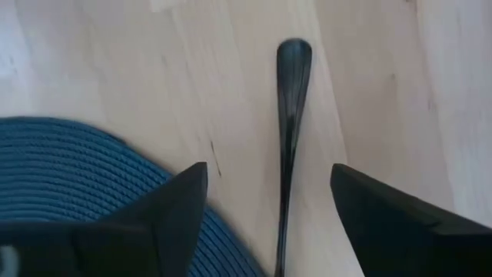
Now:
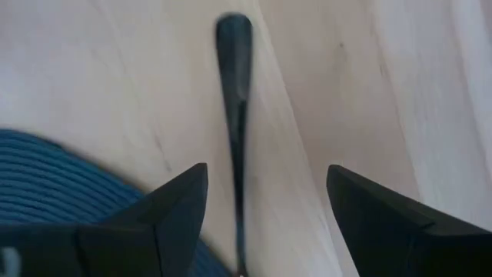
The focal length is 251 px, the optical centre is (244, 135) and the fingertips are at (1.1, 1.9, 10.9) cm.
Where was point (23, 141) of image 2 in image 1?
[90, 132]
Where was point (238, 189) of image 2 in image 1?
[284, 196]
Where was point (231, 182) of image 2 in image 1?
[278, 190]
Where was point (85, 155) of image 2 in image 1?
[144, 151]
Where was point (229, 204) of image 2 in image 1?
[273, 211]
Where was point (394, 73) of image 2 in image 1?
[441, 105]
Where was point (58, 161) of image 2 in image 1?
[117, 154]
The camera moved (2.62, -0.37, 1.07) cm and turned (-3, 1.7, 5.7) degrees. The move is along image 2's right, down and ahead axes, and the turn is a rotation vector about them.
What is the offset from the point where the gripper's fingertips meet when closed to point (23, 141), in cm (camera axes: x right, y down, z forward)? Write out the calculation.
In image 1: (90, 132)
Lens distortion: small
Without the rotation = (90, 132) rotated by (3, -1.7, -5.7) degrees = (79, 135)
Parallax in x = 79 - 23 = 56 px
Pixels from centre = 79 - 244 = -165 px
Depth = (focal length · move right - pixels from centre · move ahead) / parallax = (251 · 2.62 - (-165) · 1.07) / 56 = (657.62 - (-176.55)) / 56 = 834.17 / 56 = 14.9 cm
Right of the camera ≈ -13.3 cm
Down from the camera ≈ 0.3 cm
Offset = (right, down, depth) - fingertips = (-13.3, 0.3, 14.9) - (1.1, 1.9, 10.9) = (-14.4, -1.6, 4.0) cm
Between the fingers? no
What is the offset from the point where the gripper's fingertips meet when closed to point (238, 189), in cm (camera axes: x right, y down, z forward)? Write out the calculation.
In image 1: (284, 196)
Lens distortion: small
Without the rotation = (284, 196) rotated by (3, -1.7, -5.7) degrees = (281, 178)
Parallax in x = 281 - 238 = 43 px
Pixels from centre = 281 - 244 = 37 px
Depth = (focal length · move right - pixels from centre · move ahead) / parallax = (251 · 2.62 - 37 · 1.07) / 43 = (657.62 - 39.59) / 43 = 618.03 / 43 = 14.4 cm
Right of the camera = (x - centre x) · depth / focal length = (238 - 244) · 14.4 / 251 = -0.3 cm
Down from the camera = (y - centre y) · depth / focal length = (189 - 135) · 14.4 / 251 = 3.1 cm
Offset = (right, down, depth) - fingertips = (-0.3, 3.1, 14.4) - (1.1, 1.9, 10.9) = (-1.4, 1.2, 3.5) cm
Between the fingers? no
